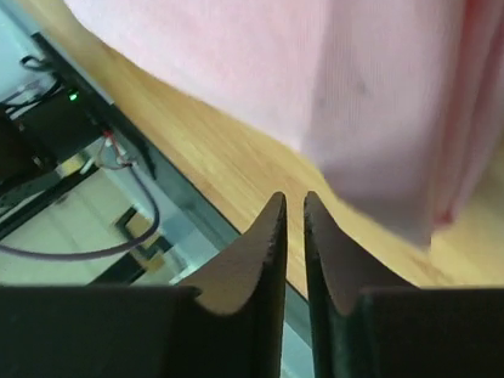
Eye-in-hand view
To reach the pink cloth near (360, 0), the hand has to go right.
